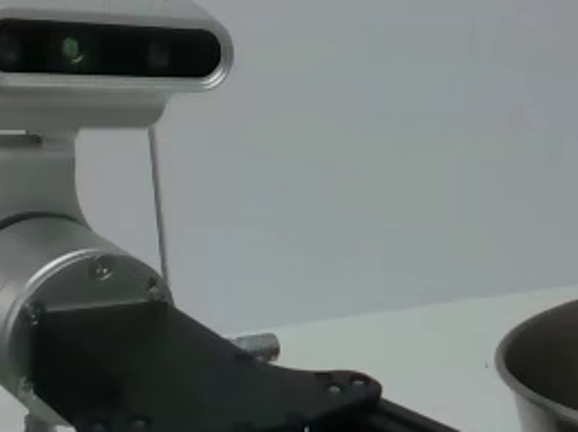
pixel (184, 115) distance from viewpoint	0.85 meters
pixel (166, 179) distance from viewpoint	0.85 meters
pixel (113, 344) distance from viewpoint	0.38 meters
pixel (173, 351) distance from viewpoint	0.38 meters
pixel (34, 159) distance from viewpoint	0.43 meters
